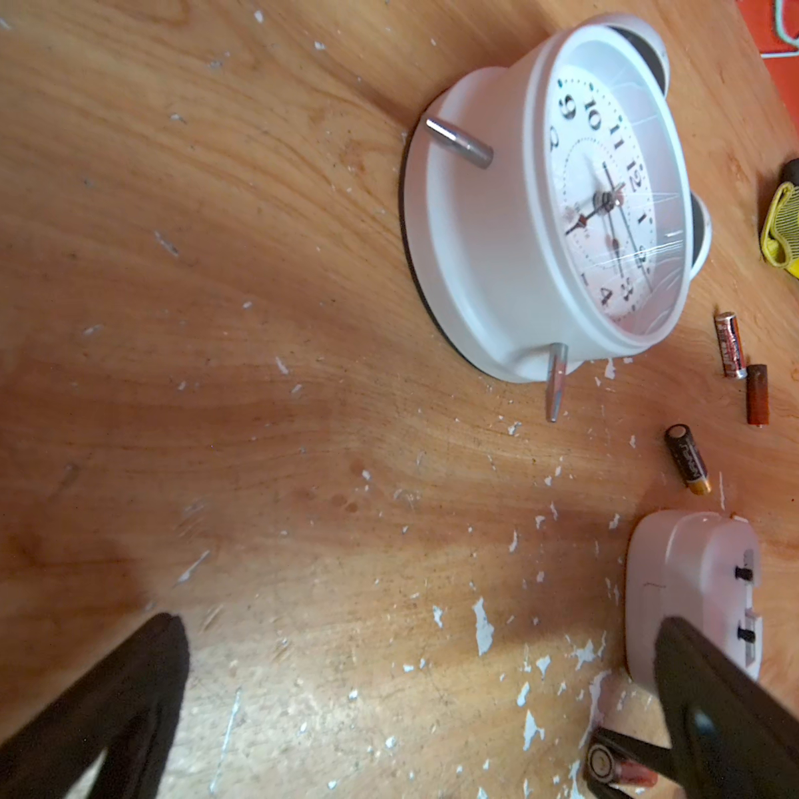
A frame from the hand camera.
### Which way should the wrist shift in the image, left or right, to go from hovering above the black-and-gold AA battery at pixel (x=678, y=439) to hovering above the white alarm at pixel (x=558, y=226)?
left

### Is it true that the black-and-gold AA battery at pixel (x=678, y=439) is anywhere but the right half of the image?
no

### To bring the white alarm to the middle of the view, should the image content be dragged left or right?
left

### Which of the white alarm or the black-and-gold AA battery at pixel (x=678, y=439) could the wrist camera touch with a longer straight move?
the black-and-gold AA battery

